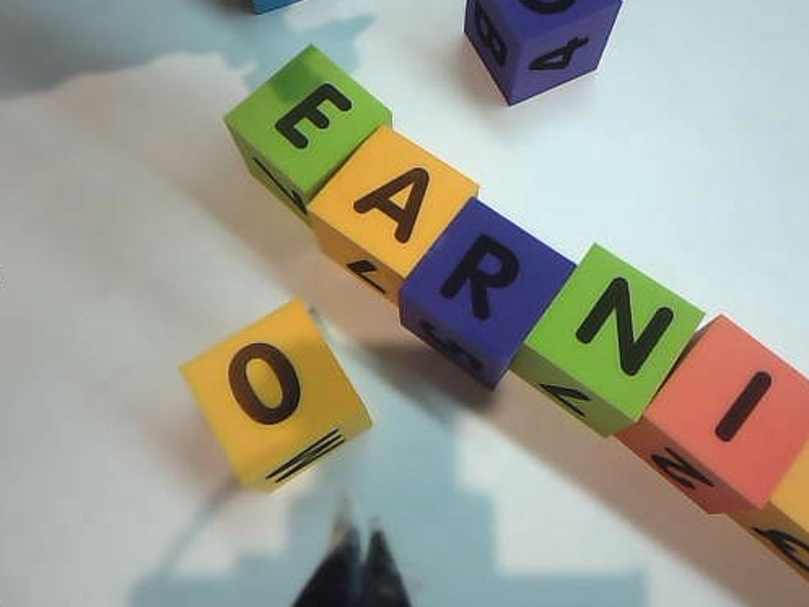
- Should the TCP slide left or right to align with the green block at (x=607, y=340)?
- Right.
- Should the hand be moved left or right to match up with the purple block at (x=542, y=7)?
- Right.
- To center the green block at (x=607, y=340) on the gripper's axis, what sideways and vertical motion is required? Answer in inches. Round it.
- Right 3 inches, down 3 inches.
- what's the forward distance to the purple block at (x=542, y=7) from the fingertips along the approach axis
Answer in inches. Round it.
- 11 inches.
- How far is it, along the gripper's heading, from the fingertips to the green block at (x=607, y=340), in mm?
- 135 millimetres.
